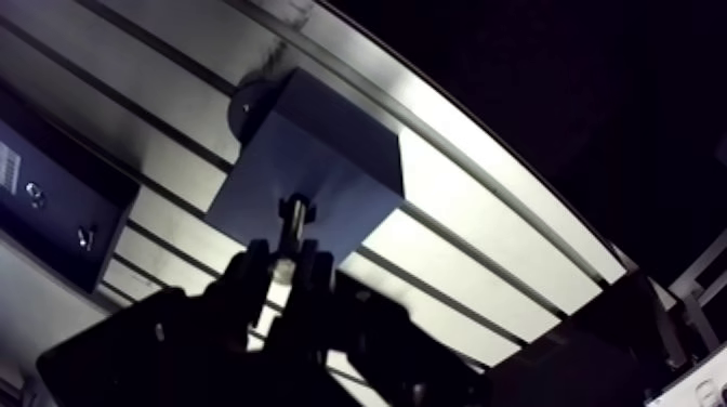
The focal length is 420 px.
[request] In terms of distance from the camera, by what margin does the point at (563, 172) exceed the point at (354, 142) (metres)? Return JSON.
[reply] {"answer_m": 1.11}
[request] If I'm looking through this camera, how far away is the point at (266, 172) (metres)? Return JSON.
[reply] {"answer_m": 0.19}
[request] The point at (618, 360) — depth (metres)? Return JSON.
[reply] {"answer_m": 1.55}
[request] The point at (660, 325) is how far from the camera (metres)? Return JSON.
[reply] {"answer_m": 1.36}
[request] how far away is the point at (638, 265) from the point at (618, 360)
Report lengths in metres. Return JSON.
[reply] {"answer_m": 0.45}
